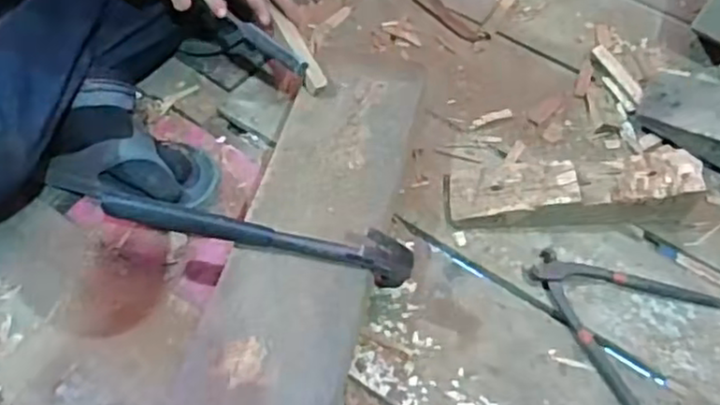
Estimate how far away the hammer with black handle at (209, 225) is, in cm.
68.0
